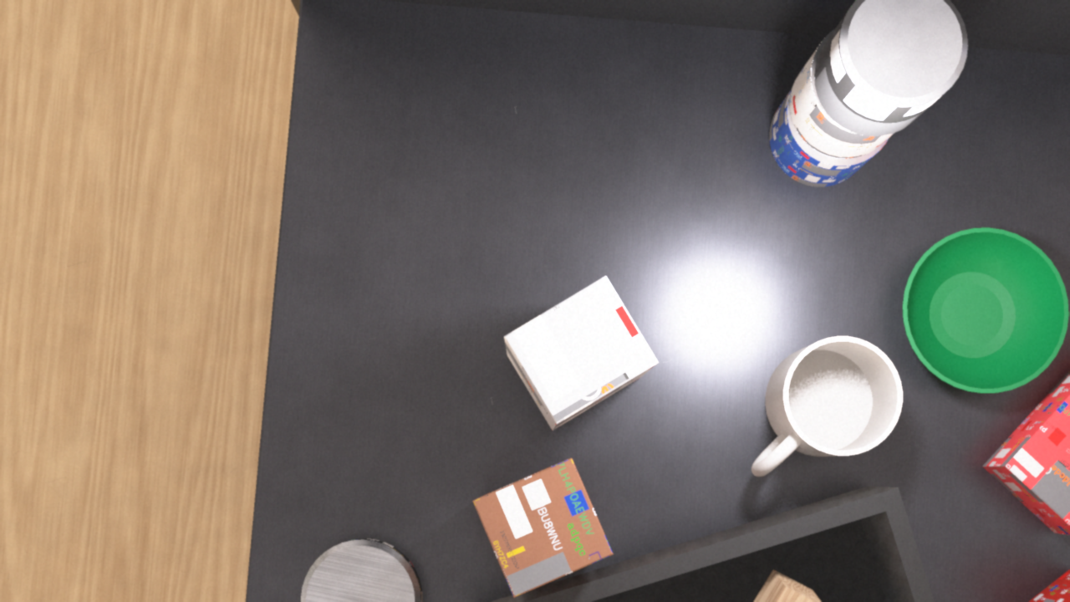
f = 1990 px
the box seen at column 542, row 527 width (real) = 0.2 ft
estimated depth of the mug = 4.8 ft
